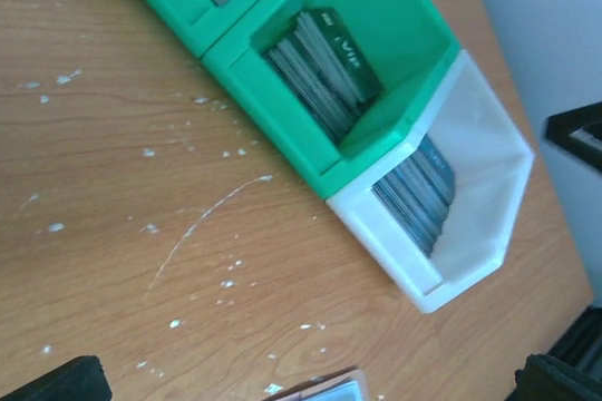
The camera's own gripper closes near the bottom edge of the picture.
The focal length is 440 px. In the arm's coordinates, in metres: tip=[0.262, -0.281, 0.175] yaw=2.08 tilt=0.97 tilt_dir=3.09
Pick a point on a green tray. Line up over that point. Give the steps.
Green tray: pixel (410, 47)
Where the gripper would land: (112, 379)
Error right in the picture ≈ 0.187 m
Error up in the picture ≈ 0.265 m
Picture right, in the arm's axes = (cos(yaw), sin(yaw)) = (cos(2.08), sin(2.08)) = (-0.487, 0.873)
Picture up, in the arm's axes = (-sin(yaw), cos(yaw)) = (-0.873, -0.487)
Move = error right × picture right + error up × picture up = 0.187 × (-0.487, 0.873) + 0.265 × (-0.873, -0.487) = (-0.322, 0.034) m
New position = tip + move = (0.262, -0.281) + (-0.322, 0.034) = (-0.060, -0.247) m
Distance to move = √((-0.322)² + 0.034²) = 0.324 m
Already lined up (within 0.02 m)? 0.324 ≥ 0.02, so no
